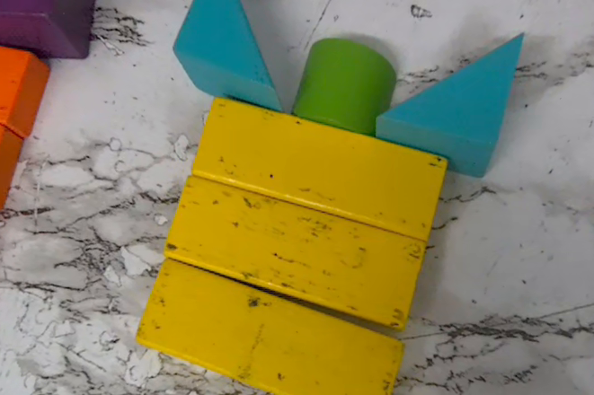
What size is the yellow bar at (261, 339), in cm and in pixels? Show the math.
True size ≈ 9.0 cm
Edge pixels: (150, 298), (392, 388)
Size in the image = sqrt((392 - 150)^2 + (388 - 298)^2) = 258 px
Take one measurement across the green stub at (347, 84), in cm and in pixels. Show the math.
True size ≈ 3.1 cm
Edge pixels: (335, 126), (359, 43)
Size in the image = sqrt((359 - 335)^2 + (126 - 43)^2) = 86 px
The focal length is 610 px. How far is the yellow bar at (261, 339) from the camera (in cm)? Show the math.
Distance = focal length * true size / size in the image = 610 * 9.0 / 258 = 21.3 cm
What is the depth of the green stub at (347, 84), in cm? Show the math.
Distance = focal length * true size / size in the image = 610 * 3.1 / 86 = 22.0 cm
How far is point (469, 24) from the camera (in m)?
0.244
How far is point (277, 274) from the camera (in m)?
0.213
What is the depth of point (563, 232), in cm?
22.4
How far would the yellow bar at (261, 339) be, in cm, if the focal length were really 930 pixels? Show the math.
Distance = focal length * true size / size in the image = 930 * 9.0 / 258 = 32.4 cm
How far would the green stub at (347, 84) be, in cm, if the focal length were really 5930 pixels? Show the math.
Distance = focal length * true size / size in the image = 5930 * 3.1 / 86 = 213.8 cm
